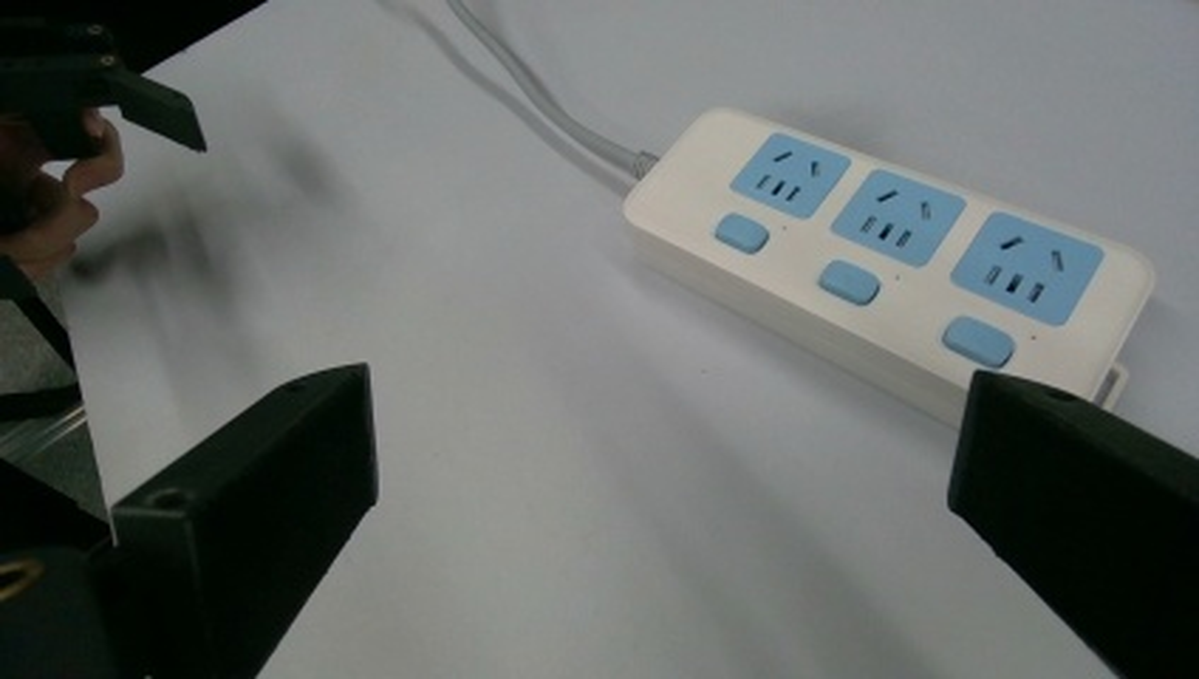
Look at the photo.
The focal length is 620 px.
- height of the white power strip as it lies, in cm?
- 3.1 cm
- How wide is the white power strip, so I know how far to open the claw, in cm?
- 7.5 cm
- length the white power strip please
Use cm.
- 16.6 cm
